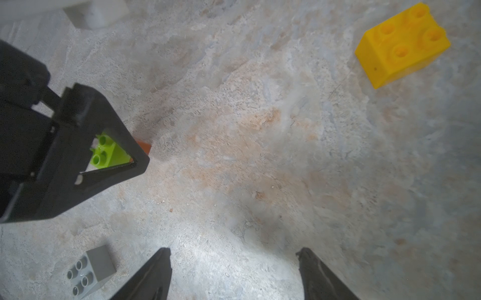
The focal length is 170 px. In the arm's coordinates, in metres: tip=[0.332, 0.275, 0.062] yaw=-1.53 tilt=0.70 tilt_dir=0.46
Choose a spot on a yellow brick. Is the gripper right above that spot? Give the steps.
Yellow brick: pixel (400, 44)
Where the gripper would land: (252, 234)
Gap right in the image: about 0.099 m
Gap up in the image: about 0.116 m
Image right, in the arm's axes = (cos(yaw), sin(yaw)) = (cos(-1.53), sin(-1.53)) = (0.041, -0.999)
Image up, in the arm's axes = (-sin(yaw), cos(yaw)) = (0.999, 0.041)
Move = gap right * image right + gap up * image up = 0.099 * (0.041, -0.999) + 0.116 * (0.999, 0.041) = (0.120, -0.094) m
Target = tip + move = (0.332, 0.275) + (0.120, -0.094) = (0.452, 0.181) m
Length of the move = sqrt(0.120^2 + (-0.094)^2) = 0.152 m
Lined up (within 0.02 m)? 0.152 >= 0.02, so no
